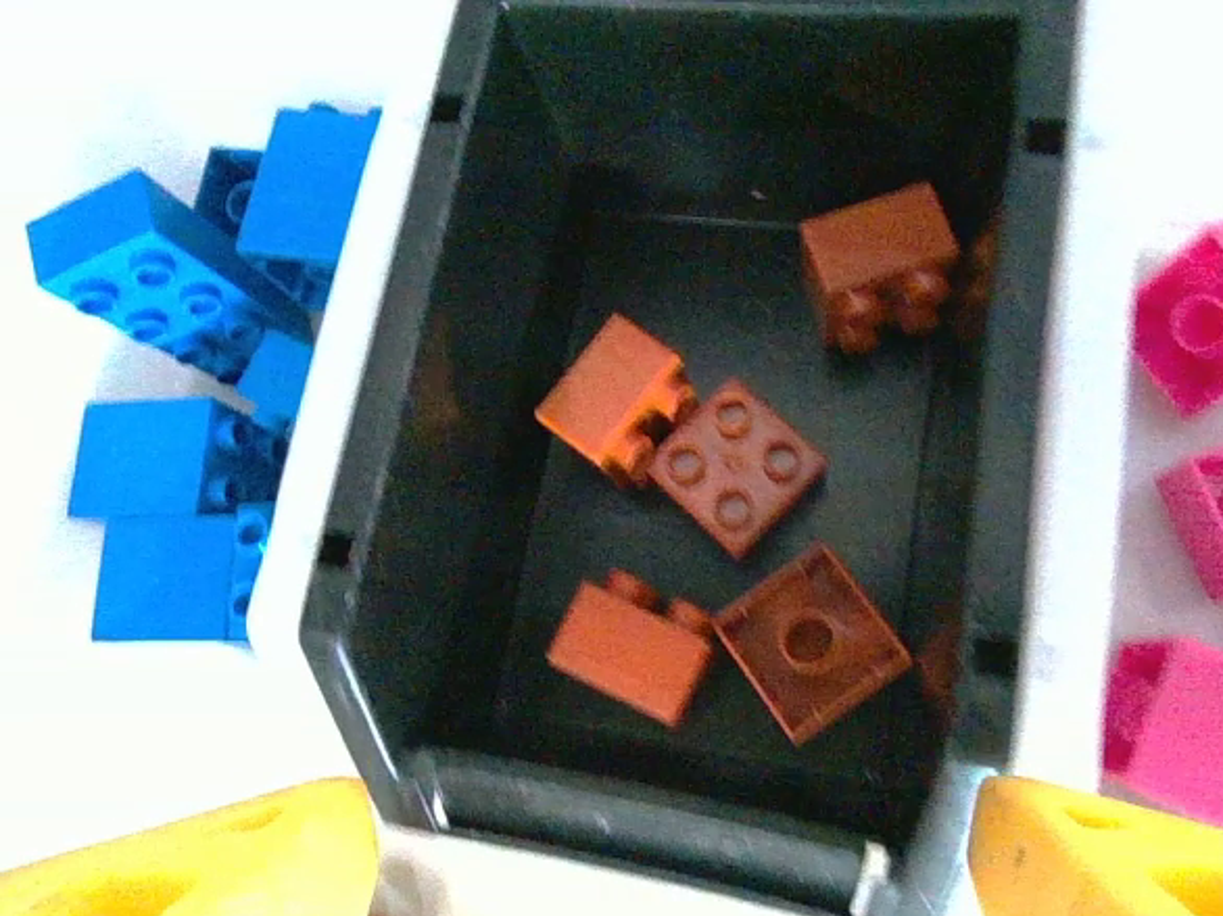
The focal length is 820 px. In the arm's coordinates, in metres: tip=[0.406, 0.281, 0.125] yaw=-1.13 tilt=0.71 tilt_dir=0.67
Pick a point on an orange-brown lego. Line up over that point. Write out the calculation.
Orange-brown lego: at (814, 645)
Spot straight below the gripper: (758, 761)
Offset right in the image ~ 0.014 m
Offset up in the image ~ 0.025 m
Image right, in the arm's axes = (cos(yaw), sin(yaw)) = (cos(-1.13), sin(-1.13)) = (0.427, -0.904)
Image up, in the arm's axes = (-sin(yaw), cos(yaw)) = (0.904, 0.427)
Move = offset right * image right + offset up * image up = 0.014 * (0.427, -0.904) + 0.025 * (0.904, 0.427) = (0.029, -0.002) m
New position = tip + move = (0.406, 0.281) + (0.029, -0.002) = (0.435, 0.279) m
Length of the move = sqrt(0.029**2 + (-0.002)**2) = 0.029 m
Lined up before the move (within 0.02 m)? 0.029 >= 0.02, so no
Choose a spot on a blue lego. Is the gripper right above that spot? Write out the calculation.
Blue lego: at (155, 458)
Spot straight below the gripper: (758, 761)
Offset right in the image ~ -0.150 m
Offset up in the image ~ 0.075 m
Image right, in the arm's axes = (cos(yaw), sin(yaw)) = (cos(-1.13), sin(-1.13)) = (0.427, -0.904)
Image up, in the arm's axes = (-sin(yaw), cos(yaw)) = (0.904, 0.427)
Move = offset right * image right + offset up * image up = -0.150 * (0.427, -0.904) + 0.075 * (0.904, 0.427) = (0.004, 0.168) m
New position = tip + move = (0.406, 0.281) + (0.004, 0.168) = (0.410, 0.449) m
Length of the move = sqrt(0.004**2 + 0.168**2) = 0.168 m
Lined up (within 0.02 m)? 0.168 >= 0.02, so no
